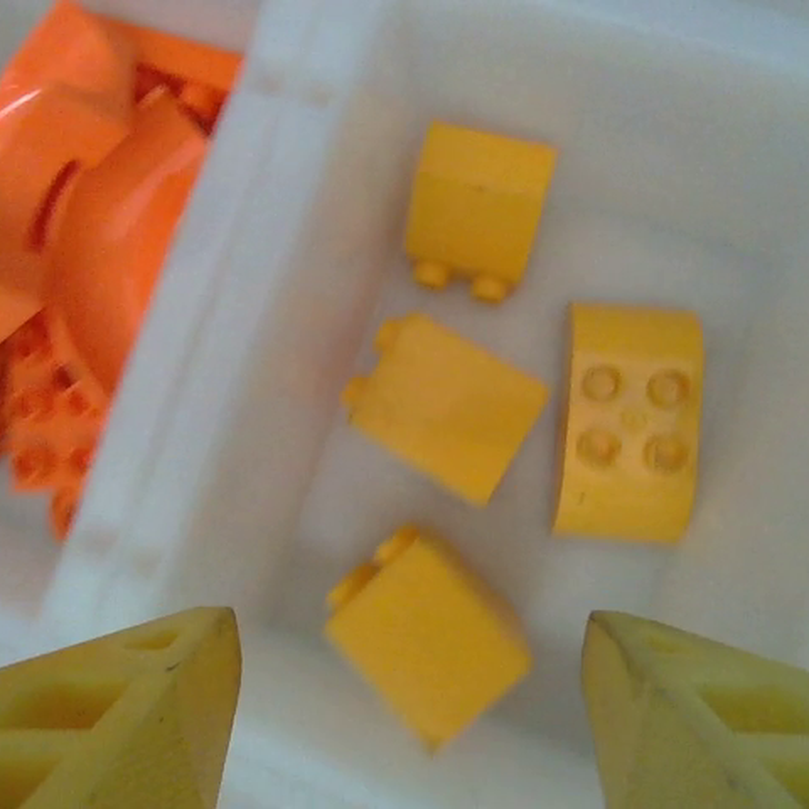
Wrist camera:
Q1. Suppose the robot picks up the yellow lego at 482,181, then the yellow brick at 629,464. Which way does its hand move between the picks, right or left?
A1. right

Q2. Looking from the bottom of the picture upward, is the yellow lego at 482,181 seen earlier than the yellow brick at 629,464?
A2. no

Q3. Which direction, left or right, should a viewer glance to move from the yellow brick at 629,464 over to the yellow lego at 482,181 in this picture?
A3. left

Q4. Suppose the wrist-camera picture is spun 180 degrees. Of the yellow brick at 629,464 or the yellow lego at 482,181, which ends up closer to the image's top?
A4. the yellow brick

